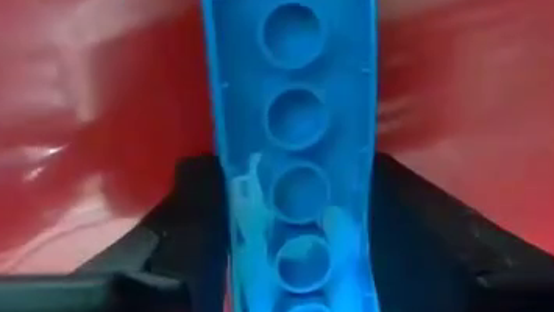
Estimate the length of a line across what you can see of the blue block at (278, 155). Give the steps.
Actual size ≈ 2.8 cm
Opposite edges: (221, 156), (372, 154)
Size in the image = √((372 - 221)² + (156 - 154)²) = 151 px
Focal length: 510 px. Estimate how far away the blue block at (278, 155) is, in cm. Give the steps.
Distance = focal length · actual size / size in the image = 510 · 2.8 / 151 = 9.5 cm
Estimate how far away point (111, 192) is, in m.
0.10
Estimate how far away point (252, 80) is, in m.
0.09
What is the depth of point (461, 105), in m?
0.10
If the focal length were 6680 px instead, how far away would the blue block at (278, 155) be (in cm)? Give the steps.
Distance = focal length · actual size / size in the image = 6680 · 2.8 / 151 = 123.9 cm
